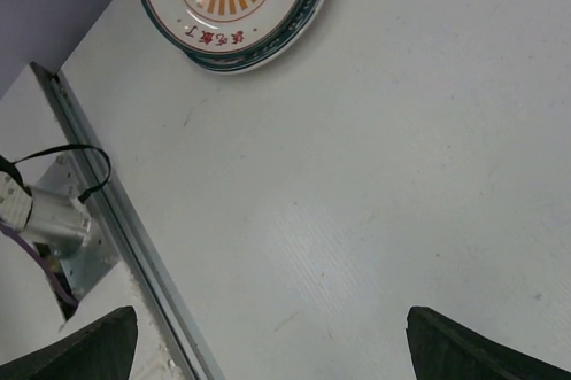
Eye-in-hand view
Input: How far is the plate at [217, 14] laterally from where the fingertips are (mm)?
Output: 56 left
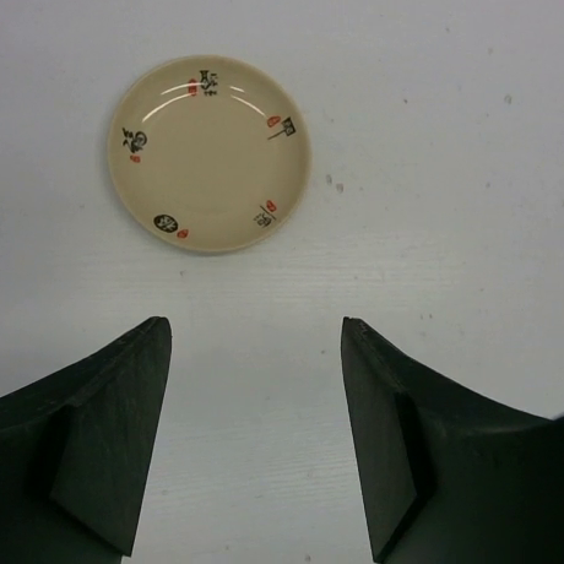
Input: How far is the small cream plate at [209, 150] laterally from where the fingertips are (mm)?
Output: 42 left
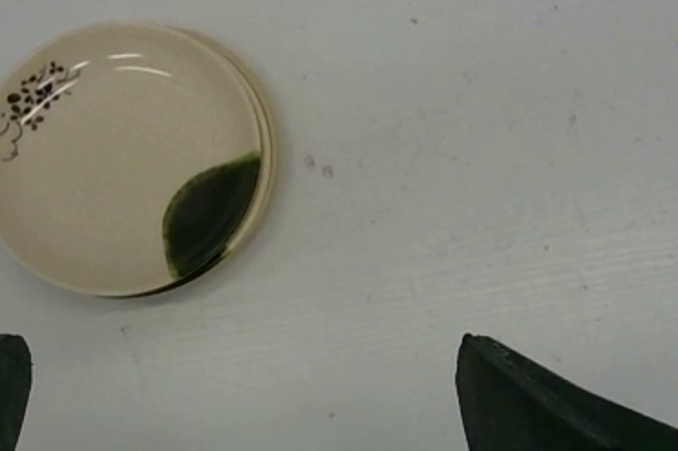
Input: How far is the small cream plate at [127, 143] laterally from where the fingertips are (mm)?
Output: 70 left
